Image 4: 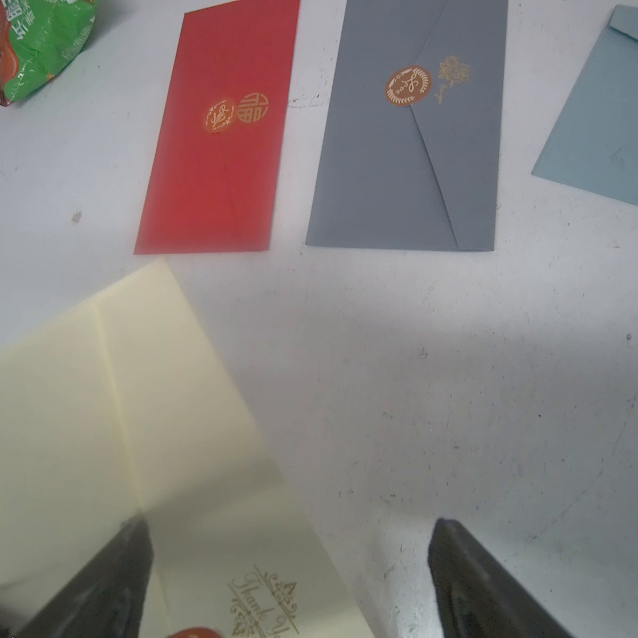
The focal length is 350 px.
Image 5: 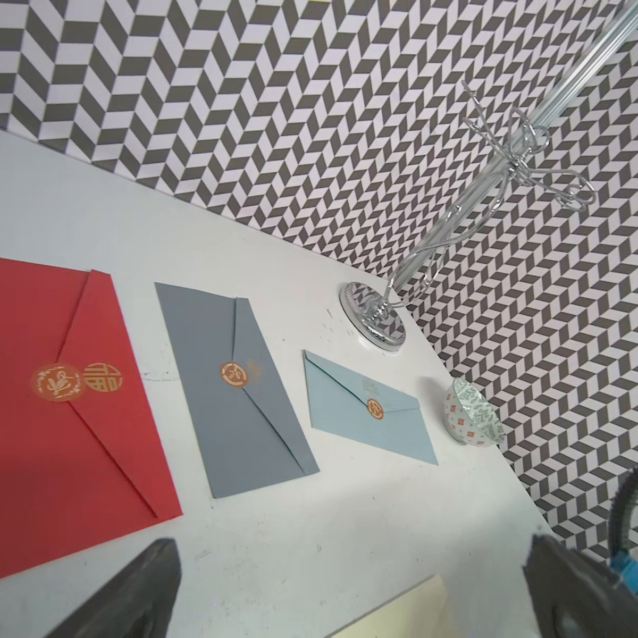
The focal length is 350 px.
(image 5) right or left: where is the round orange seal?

left

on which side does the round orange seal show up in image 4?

left

